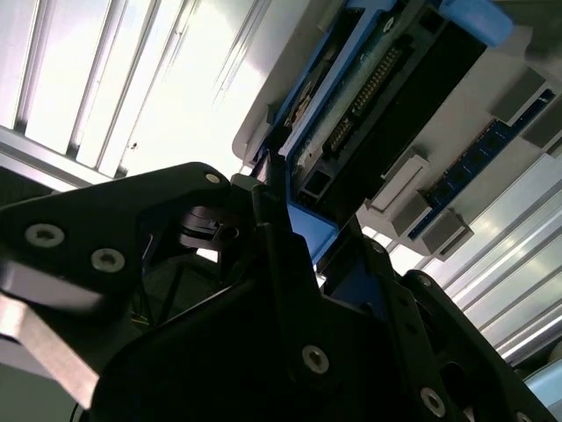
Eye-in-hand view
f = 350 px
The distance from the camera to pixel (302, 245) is nine centimetres.
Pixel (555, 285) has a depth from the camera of thirty-five centimetres.
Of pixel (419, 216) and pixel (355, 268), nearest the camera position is pixel (355, 268).
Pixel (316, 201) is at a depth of twelve centimetres.
